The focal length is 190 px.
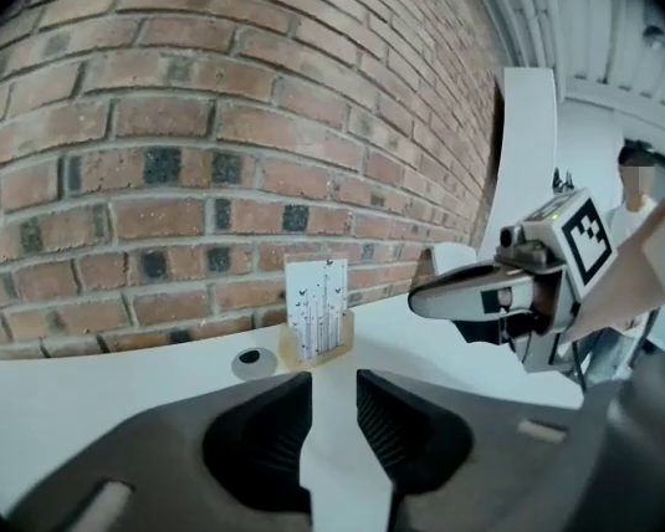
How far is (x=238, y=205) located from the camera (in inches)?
9.08

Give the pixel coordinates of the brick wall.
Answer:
(126, 131)

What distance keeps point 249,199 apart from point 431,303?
247mm

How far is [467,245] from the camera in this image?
2.791ft

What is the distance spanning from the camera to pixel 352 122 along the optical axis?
27.9 centimetres

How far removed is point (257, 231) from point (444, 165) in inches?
21.82

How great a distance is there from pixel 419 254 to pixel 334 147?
41.2 centimetres

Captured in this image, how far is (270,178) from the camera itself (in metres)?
0.243

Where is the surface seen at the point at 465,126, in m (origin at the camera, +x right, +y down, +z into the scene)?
(0.454, -0.496, 0.495)

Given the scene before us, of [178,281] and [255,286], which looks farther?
[255,286]

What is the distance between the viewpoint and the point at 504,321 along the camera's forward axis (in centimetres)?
14.5

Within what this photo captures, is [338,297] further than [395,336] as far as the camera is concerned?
No

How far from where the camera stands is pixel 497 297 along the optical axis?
0.114 metres

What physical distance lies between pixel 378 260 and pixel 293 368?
1.021 ft

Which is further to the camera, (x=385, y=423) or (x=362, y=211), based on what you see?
(x=362, y=211)

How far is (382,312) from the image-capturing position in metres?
0.400

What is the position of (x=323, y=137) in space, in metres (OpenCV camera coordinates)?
(-0.014, -0.199, 0.263)

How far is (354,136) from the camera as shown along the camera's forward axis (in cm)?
29.2
